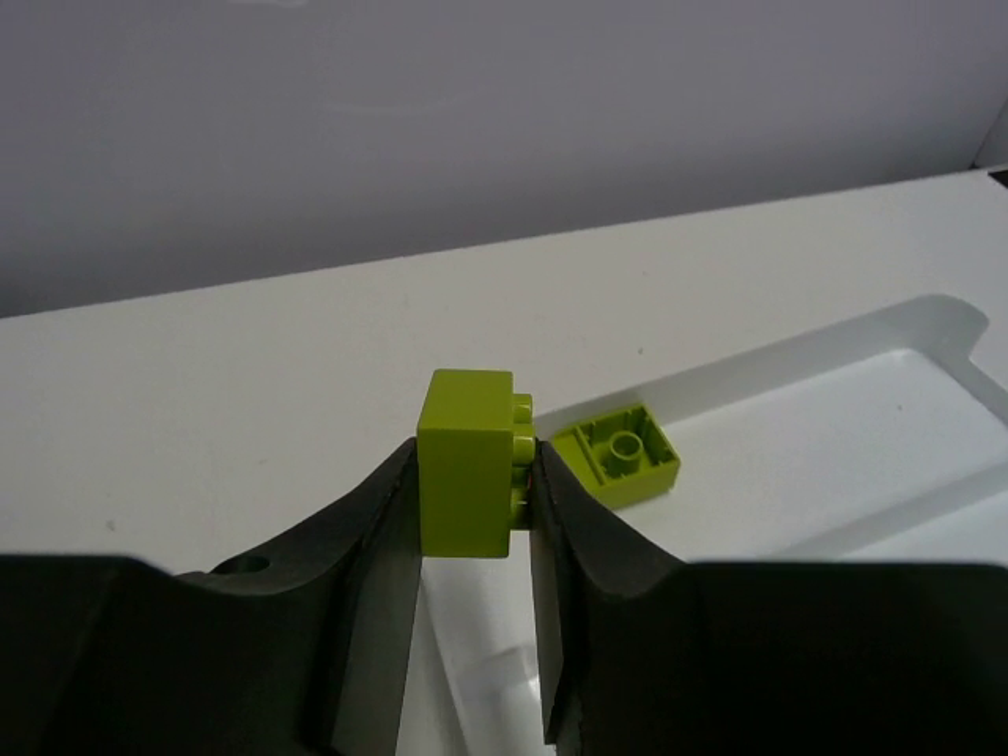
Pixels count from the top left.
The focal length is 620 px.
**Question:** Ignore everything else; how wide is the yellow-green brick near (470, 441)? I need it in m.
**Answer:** About 0.024 m across.

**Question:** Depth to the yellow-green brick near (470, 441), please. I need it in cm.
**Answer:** 12.3 cm or so.

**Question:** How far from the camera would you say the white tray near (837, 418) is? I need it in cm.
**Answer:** It's roughly 27.4 cm from the lens.

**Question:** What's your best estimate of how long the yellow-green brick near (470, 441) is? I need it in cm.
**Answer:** Maybe 4.2 cm.

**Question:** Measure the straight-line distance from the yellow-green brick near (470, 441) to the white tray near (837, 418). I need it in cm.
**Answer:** Roughly 21.7 cm in a straight line.

